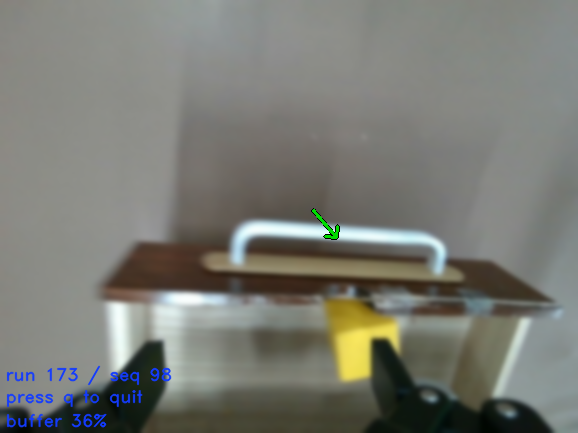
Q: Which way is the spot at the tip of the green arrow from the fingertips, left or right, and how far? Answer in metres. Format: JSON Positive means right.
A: {"right_m": 0.045}
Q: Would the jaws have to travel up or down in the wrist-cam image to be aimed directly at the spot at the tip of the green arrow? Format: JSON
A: {"estimate": "up"}
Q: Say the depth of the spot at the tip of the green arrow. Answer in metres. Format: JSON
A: {"estimate_m": 0.258}
